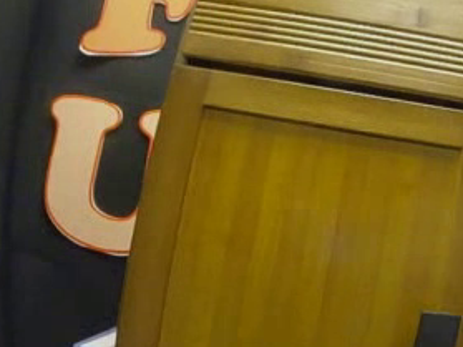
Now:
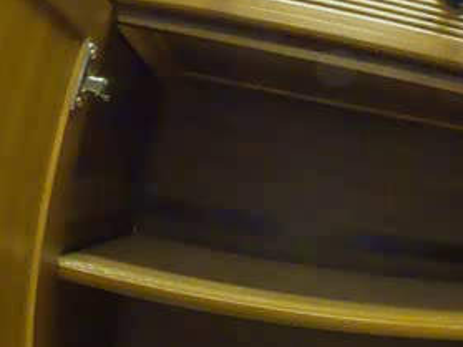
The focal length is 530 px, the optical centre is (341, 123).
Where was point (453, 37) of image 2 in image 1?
out of view
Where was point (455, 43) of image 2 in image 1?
out of view
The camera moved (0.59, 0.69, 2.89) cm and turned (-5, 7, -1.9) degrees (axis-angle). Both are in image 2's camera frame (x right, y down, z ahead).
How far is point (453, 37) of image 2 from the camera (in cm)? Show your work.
Same point in image 1: out of view, so can't triangulate
Depth by eye ≈ 42.1 cm
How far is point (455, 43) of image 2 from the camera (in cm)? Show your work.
Same point in image 1: out of view, so can't triangulate
Depth by eye ≈ 42.0 cm
